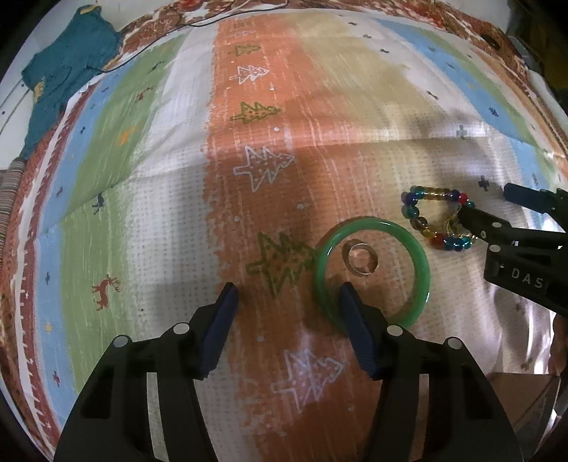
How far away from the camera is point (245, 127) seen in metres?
0.154

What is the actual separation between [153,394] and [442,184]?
255 millimetres

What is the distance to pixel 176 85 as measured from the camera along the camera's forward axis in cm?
18.7

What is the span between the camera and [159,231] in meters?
0.128

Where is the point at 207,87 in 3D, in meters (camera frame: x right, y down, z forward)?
(-0.084, -0.153, 0.179)

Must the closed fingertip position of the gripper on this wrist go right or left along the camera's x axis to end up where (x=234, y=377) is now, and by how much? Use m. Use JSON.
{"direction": "left", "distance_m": 0.029}

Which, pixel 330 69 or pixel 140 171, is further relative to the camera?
pixel 330 69

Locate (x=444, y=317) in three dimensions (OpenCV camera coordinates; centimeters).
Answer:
(10.2, 5.4, 10.7)

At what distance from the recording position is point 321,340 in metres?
0.108

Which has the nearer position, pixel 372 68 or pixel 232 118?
pixel 232 118

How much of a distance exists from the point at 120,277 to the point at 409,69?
0.366 m

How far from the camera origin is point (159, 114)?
0.563 ft

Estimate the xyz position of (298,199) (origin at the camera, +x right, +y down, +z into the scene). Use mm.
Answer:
(6, -22, 134)

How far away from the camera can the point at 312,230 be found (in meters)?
0.128

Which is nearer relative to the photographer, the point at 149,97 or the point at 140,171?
the point at 140,171

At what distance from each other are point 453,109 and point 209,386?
32.6cm

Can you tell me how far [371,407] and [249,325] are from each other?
9.1cm

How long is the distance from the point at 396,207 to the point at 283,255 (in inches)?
3.17

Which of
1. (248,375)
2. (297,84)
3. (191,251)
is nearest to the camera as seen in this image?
(248,375)

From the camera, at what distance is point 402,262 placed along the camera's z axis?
12.0cm

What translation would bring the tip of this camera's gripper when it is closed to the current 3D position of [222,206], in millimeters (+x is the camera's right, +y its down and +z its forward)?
(-42, -52, 3)

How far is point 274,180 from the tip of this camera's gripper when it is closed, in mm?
71

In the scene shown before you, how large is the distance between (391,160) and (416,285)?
8.9 cm

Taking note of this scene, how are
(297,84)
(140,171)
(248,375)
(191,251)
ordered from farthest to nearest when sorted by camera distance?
(297,84), (140,171), (191,251), (248,375)

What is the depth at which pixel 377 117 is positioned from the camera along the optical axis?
0.505 ft

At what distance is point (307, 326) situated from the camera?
0.363 ft

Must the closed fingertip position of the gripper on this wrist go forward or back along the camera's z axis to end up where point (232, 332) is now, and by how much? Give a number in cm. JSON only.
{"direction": "back", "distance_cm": 2.2}
